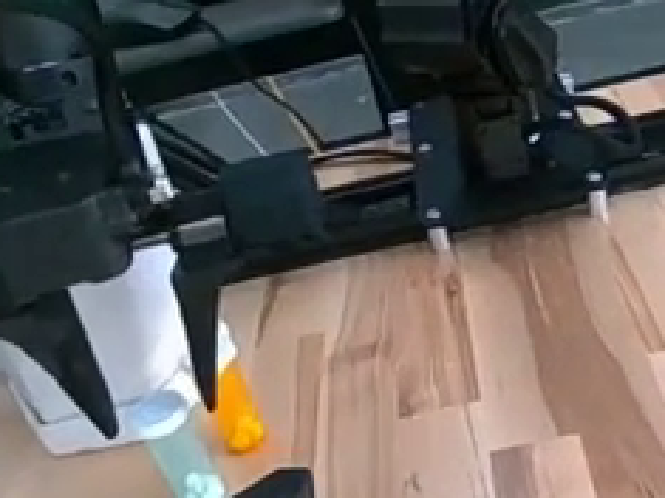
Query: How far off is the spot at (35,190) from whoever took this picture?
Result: 326 millimetres
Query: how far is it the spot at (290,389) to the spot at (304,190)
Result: 178 millimetres
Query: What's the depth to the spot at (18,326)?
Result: 366 millimetres
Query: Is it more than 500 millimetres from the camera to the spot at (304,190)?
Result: no
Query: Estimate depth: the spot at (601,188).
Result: 579 millimetres
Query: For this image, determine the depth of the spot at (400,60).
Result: 568 millimetres
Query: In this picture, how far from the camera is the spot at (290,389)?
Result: 515 millimetres
